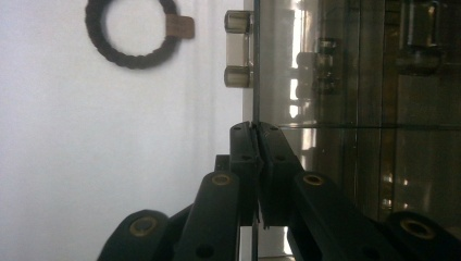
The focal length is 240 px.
What does the small brown tag measure across?
Approx. 1.7cm.

